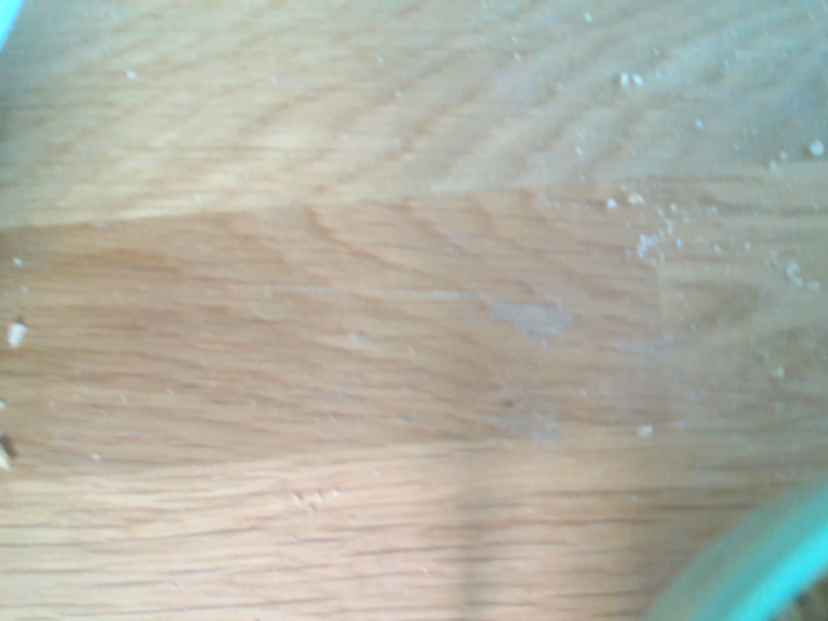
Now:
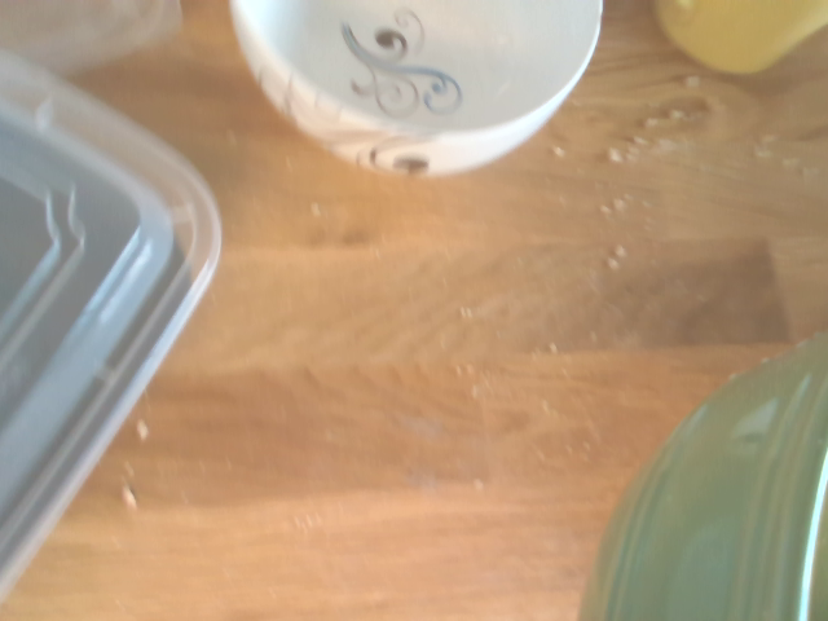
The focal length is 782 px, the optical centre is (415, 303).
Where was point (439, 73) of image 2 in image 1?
out of view
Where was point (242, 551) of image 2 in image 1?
[198, 547]
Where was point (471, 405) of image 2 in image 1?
[636, 274]
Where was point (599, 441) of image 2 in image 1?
out of view
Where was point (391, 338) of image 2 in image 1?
[475, 143]
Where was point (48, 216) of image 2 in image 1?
out of view
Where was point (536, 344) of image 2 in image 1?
[780, 143]
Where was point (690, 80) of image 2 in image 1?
out of view
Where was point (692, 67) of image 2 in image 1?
out of view
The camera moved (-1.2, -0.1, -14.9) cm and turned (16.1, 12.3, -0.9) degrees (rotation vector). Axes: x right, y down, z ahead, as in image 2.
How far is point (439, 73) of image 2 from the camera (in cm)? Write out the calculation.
In image 1: out of view, so can't triangulate
Estimated depth ≈ 34.2 cm
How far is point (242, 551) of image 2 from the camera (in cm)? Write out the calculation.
In image 1: (198, 547)
Lens distortion: small
With the camera's turn undone = (198, 547) rotated by (-16.1, -12.3, 0.9) degrees = (-57, 855)
Shift in y = 855 - 551 = 304 px
Pixels from centre = 855 - 303 = 552 px
Depth = (focal length · move down - pixels from centre · move ahead) / shift = (782 · (-0.1) - 552 · (-14.9)) / 304 = (-78.2 - (-8224.8)) / 304 = 8146.6 / 304 = 26.8 cm
